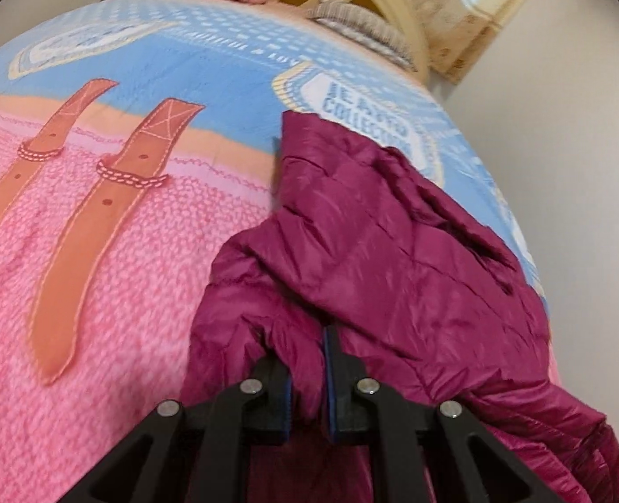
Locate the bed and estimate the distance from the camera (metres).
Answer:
(96, 273), 0.117 metres

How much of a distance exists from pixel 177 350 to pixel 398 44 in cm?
149.9

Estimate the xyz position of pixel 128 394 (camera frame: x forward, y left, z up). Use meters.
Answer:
(0.095, 0.087, -0.068)

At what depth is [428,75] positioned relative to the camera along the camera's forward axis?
136.0 cm

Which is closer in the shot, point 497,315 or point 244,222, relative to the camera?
point 244,222

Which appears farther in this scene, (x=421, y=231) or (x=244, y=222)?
(x=421, y=231)

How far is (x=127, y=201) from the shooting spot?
0.15 metres

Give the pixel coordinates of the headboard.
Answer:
[405, 12]

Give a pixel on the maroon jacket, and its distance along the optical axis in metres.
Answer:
(405, 251), 0.199 metres

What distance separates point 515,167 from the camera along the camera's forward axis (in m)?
1.29

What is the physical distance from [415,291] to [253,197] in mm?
136

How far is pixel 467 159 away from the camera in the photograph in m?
0.59

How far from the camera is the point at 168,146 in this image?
0.19 m

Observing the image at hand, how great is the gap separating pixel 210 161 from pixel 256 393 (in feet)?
0.59

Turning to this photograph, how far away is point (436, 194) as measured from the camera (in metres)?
0.26

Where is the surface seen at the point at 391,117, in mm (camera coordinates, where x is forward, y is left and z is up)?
(457, -156, 258)

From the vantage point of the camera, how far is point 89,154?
0.15m

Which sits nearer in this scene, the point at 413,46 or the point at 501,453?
the point at 501,453

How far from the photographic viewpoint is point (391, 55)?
1004 millimetres

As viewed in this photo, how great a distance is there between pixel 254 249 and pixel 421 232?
15.2 centimetres
